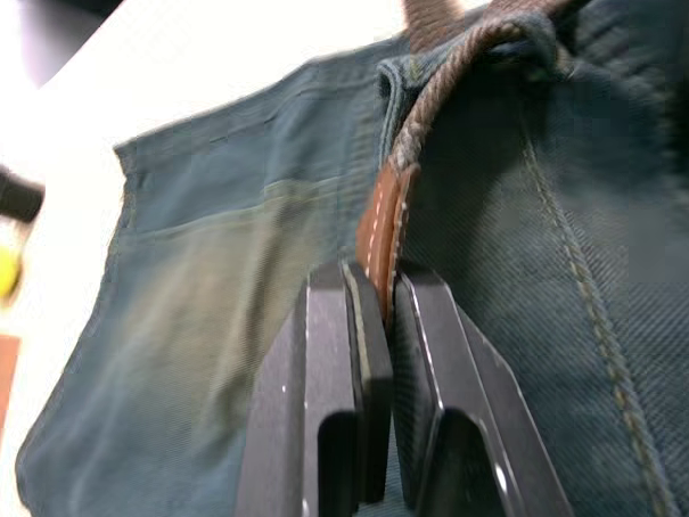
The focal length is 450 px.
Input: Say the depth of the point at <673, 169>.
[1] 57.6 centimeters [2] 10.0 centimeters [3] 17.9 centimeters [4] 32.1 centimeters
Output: [2] 10.0 centimeters
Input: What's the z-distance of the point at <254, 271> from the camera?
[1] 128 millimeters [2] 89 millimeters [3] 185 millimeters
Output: [3] 185 millimeters
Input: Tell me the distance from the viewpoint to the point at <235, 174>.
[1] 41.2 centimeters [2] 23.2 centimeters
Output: [2] 23.2 centimeters
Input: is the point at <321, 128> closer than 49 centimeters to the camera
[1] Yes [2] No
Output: [1] Yes
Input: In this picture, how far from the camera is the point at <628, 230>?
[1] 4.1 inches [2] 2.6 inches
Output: [1] 4.1 inches
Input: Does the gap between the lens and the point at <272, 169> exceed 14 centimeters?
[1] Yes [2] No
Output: [1] Yes
